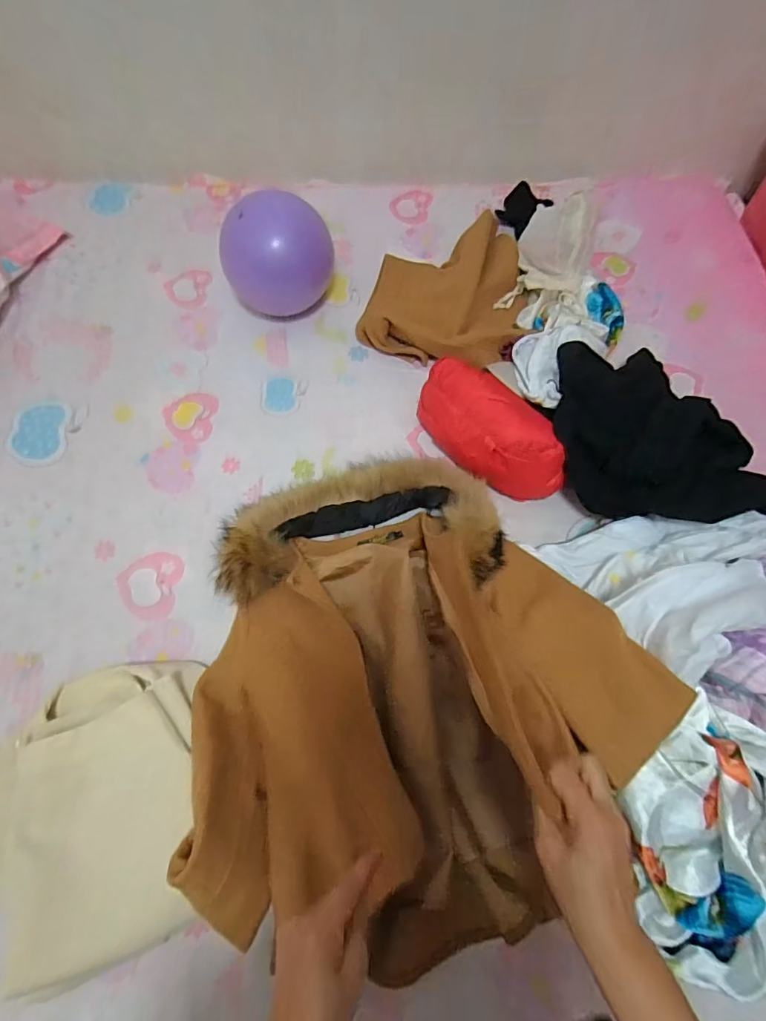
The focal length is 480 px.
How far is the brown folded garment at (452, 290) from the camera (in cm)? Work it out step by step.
Edges: (355, 333), (522, 333)
Actual size ≈ 32.7 cm
Size in pixels = 522 - 355 = 167 px
Distance from the camera = focal length · actual size / size in pixels = 480 · 32.7 / 167 = 94.0 cm
